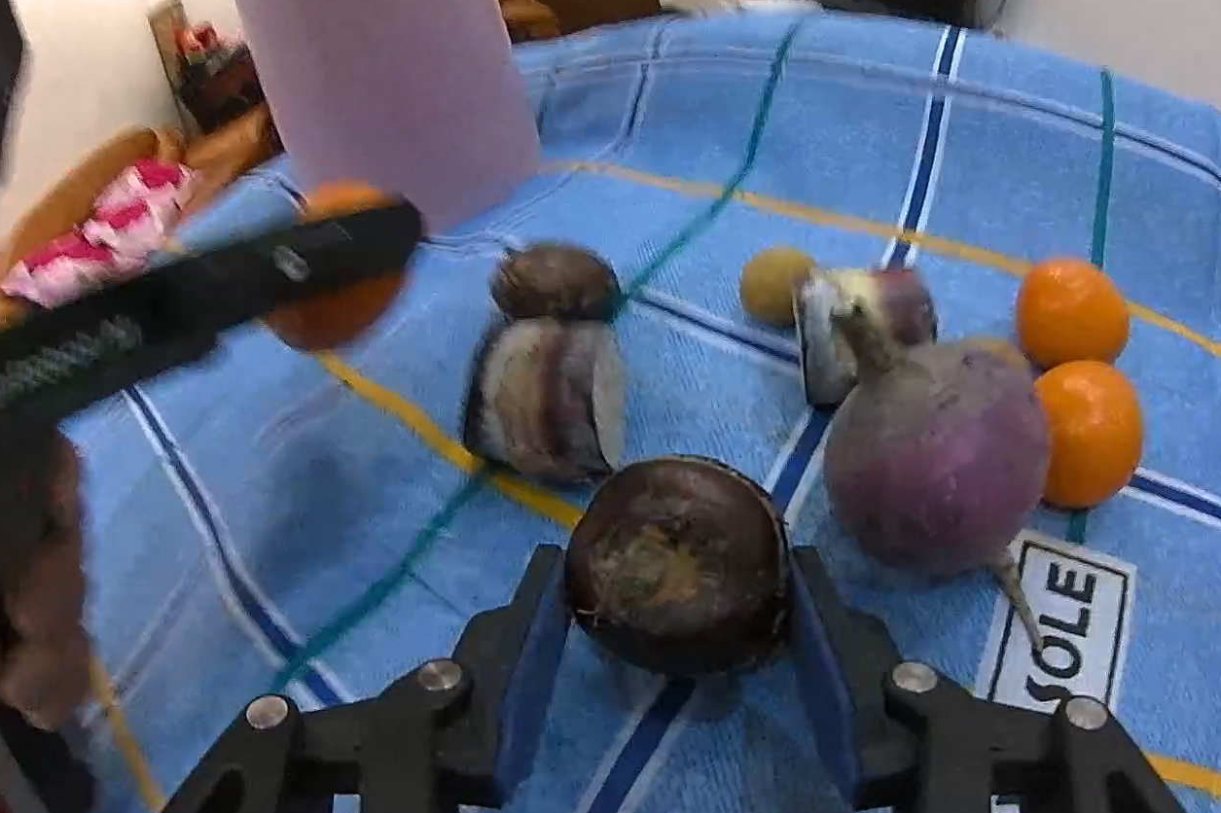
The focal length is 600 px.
Q1. To push the purple turnip-like root toward the dark brown round fruit near (677, 566), which side of the purple turnip-like root does my hand go on, right or left, from the camera's view? Answer in JSON.
A1. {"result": "right"}

Q2. If this photo were mirrored left-to-right, would the purple turnip-like root appear on the left or right of the dark brown round fruit near (677, 566)? Answer in JSON.
A2. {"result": "left"}

